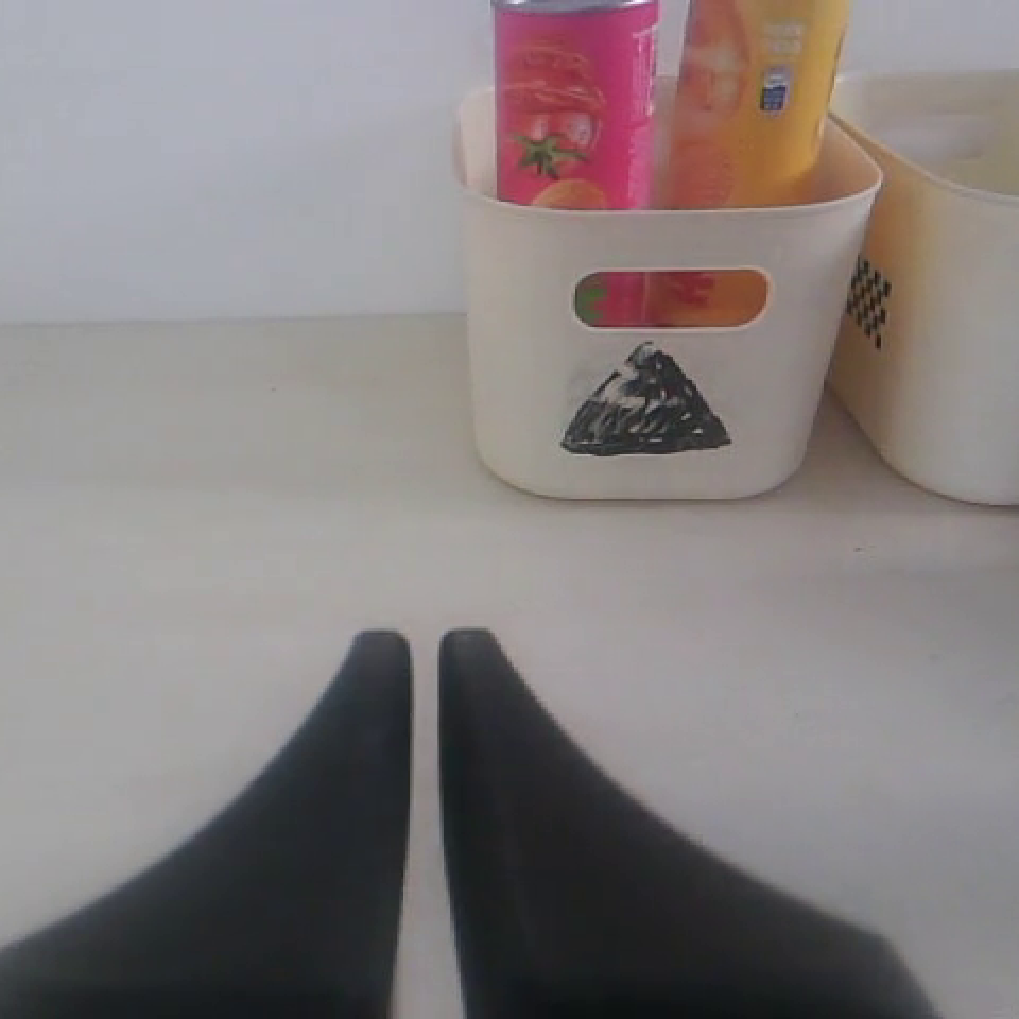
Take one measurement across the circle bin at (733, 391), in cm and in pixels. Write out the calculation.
Actual span ≈ 15.9 cm
Edges: (467, 287), (836, 326)
Span in the image = √((836 - 467)² + (326 - 287)²) = 371 px
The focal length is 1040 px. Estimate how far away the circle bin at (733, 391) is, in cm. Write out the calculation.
Distance from the camera = focal length × actual span / span in the image = 1040 × 15.9 / 371 = 44.6 cm
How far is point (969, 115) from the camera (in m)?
0.622
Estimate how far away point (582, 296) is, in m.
0.441
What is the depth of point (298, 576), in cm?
44.9
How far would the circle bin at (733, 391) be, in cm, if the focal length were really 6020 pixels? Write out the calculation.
Distance from the camera = focal length × actual span / span in the image = 6020 × 15.9 / 371 = 258.0 cm
